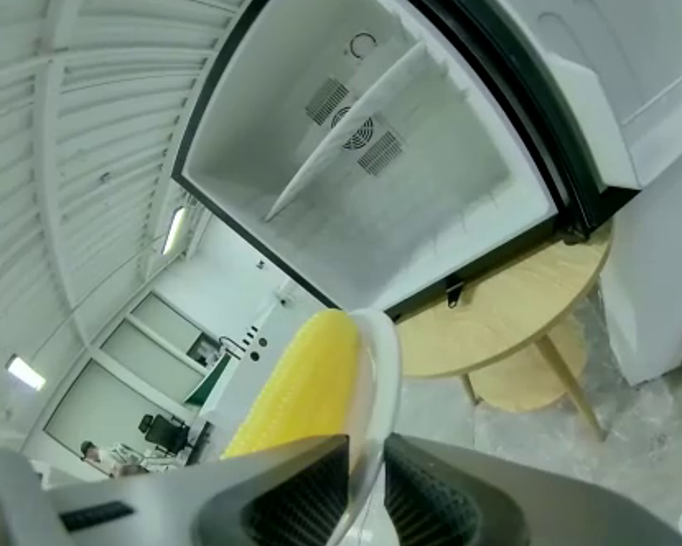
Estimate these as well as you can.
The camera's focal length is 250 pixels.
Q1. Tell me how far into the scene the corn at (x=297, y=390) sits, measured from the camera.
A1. Around 11.7cm.

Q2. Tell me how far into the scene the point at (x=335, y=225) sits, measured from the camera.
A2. Around 58.8cm.

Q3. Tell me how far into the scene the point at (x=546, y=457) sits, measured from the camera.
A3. Around 49.9cm.

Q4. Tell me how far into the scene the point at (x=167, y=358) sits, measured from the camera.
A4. Around 441.3cm.

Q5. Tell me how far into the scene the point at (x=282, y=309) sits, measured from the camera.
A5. Around 302.6cm.

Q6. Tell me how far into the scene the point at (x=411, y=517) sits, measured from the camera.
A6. Around 6.5cm.

